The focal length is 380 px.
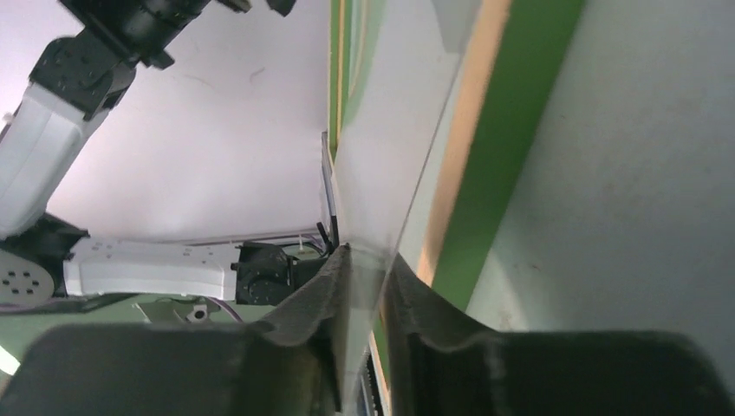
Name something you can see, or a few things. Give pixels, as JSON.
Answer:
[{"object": "thin clear pane", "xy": [389, 129]}]

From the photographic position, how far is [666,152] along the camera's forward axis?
7.0cm

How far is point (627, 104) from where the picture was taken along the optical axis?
3.06 inches

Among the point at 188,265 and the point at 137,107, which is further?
the point at 137,107

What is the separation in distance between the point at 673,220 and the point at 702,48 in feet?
0.100

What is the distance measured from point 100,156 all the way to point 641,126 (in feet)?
2.697

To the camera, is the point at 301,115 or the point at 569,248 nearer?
the point at 569,248

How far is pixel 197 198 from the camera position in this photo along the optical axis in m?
0.796

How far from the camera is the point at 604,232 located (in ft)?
0.282

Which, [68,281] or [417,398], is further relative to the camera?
[68,281]

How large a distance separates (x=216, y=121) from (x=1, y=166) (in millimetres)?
335

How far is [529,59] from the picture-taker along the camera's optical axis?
96 mm

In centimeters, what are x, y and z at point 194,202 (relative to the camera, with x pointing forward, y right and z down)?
(80.2, -37.9, -1.3)

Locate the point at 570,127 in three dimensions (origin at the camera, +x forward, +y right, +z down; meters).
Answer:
(0.094, 0.051, -0.020)

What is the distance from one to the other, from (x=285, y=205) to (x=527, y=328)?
789 millimetres

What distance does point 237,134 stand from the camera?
706mm

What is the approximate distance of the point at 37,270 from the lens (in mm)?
415

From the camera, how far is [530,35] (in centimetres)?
9.2
